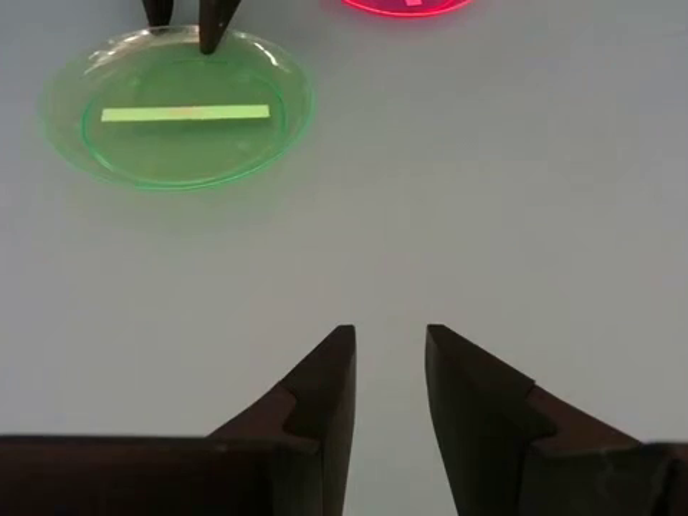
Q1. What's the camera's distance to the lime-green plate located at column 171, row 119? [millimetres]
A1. roughly 295 millimetres

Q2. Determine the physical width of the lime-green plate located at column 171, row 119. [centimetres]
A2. roughly 17.3 centimetres

